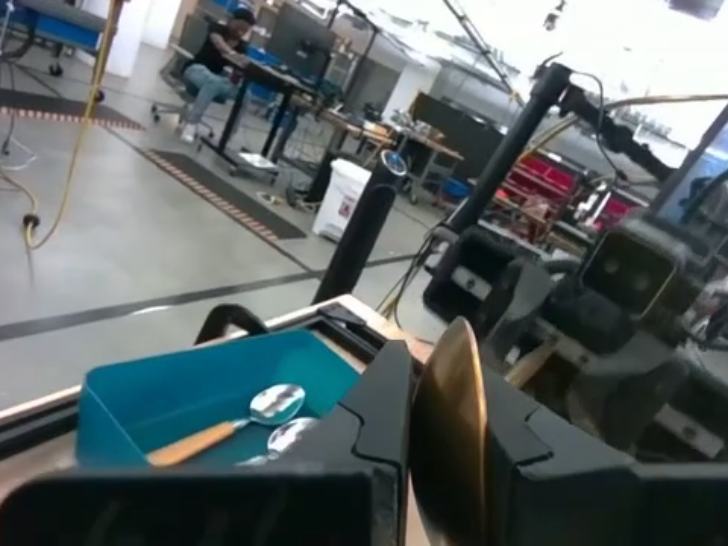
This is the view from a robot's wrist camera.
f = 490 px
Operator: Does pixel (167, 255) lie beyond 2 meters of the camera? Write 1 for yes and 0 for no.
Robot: 1
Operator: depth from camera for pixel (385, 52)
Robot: approx. 5.27 meters
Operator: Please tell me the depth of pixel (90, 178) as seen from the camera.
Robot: approx. 2.96 meters
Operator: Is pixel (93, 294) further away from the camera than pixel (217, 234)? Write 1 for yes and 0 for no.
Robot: 0
